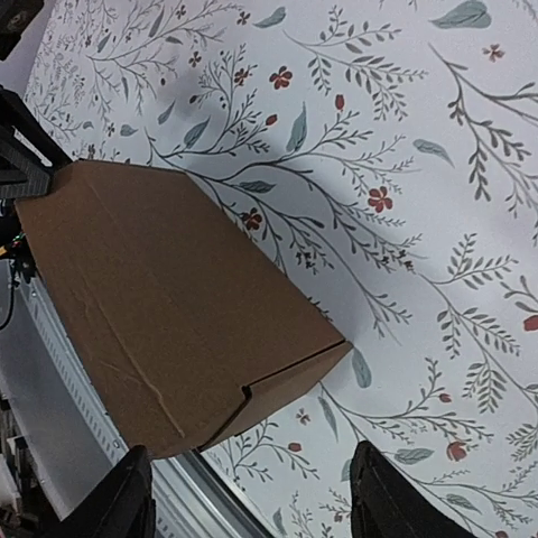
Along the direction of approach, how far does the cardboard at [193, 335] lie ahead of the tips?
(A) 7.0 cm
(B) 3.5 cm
A
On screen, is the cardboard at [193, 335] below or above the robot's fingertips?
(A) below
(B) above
B
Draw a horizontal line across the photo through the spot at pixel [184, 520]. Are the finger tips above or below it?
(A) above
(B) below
A
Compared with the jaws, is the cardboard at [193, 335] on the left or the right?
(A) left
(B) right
A
